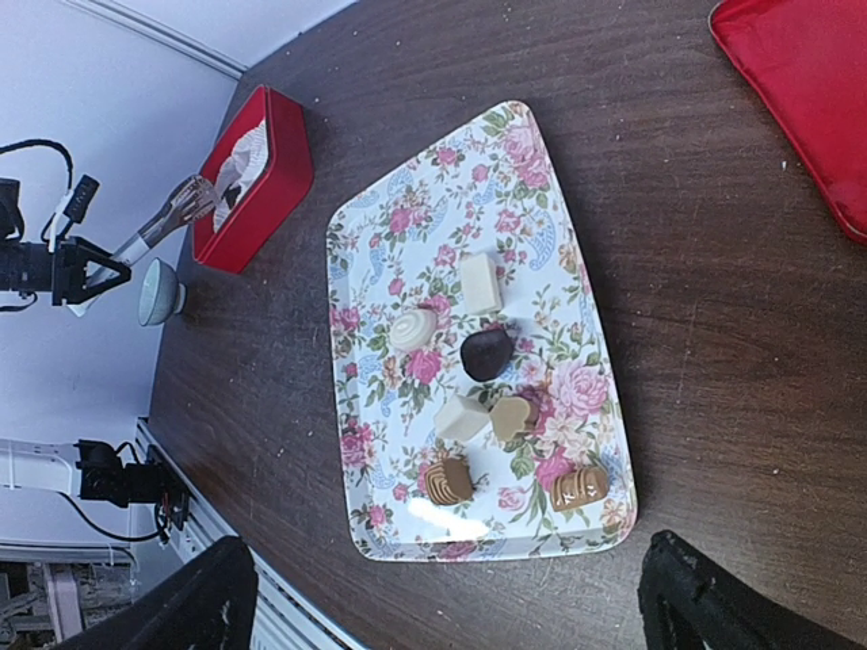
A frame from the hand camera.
Would a negative result for the width of the white block near (480, 287) minus the width of the floral tray near (477, 192) indicate a calculation mistake?
=> no
Suppose the image is mirrored across its horizontal midline. Is the red box near (226, 249) then left or right of centre?
=> left
